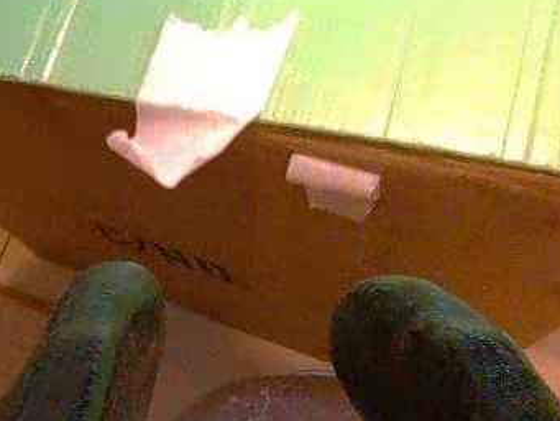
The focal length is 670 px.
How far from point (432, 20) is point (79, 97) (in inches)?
4.84

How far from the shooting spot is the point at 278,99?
0.222 metres

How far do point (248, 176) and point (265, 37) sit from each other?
0.194ft

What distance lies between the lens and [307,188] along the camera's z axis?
0.257 metres

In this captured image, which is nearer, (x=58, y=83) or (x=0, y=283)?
(x=58, y=83)

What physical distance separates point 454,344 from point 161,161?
15.7cm

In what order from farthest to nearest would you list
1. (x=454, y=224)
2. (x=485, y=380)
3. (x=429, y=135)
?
(x=454, y=224) > (x=429, y=135) > (x=485, y=380)

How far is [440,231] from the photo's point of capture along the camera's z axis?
269mm

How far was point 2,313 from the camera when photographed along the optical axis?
73.8cm

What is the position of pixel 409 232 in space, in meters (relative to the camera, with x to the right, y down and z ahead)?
(0.052, 0.010, 0.279)

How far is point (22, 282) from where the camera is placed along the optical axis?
0.750 m

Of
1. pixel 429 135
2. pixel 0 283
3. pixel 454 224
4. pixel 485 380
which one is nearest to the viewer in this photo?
pixel 485 380

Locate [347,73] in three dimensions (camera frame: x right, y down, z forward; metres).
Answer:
(0.021, -0.044, 0.223)

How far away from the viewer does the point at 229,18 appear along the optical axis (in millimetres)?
236

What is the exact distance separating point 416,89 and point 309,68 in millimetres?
35

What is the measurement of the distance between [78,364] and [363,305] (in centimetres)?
4.2

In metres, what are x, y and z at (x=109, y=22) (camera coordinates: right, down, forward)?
(-0.062, -0.068, 0.241)

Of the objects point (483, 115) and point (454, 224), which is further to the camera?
point (454, 224)

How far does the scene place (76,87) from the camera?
0.763ft

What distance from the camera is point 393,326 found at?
8.4 cm

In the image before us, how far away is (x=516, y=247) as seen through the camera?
0.865ft

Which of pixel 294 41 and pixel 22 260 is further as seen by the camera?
pixel 22 260

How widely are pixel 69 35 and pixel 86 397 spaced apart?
205mm
